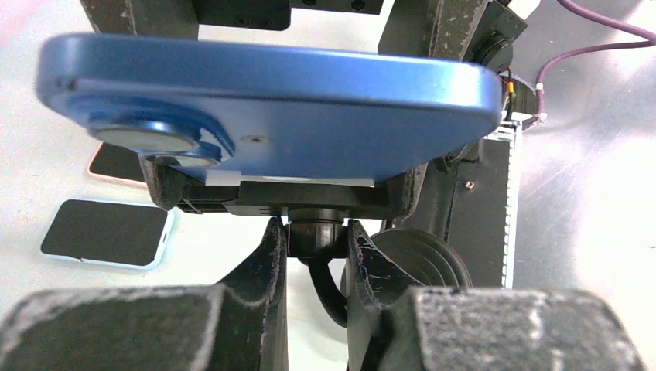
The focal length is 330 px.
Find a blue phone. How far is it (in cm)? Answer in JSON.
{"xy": [254, 110], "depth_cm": 4.7}
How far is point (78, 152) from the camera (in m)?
0.457
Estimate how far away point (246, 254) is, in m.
0.373
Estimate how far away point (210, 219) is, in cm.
39.5
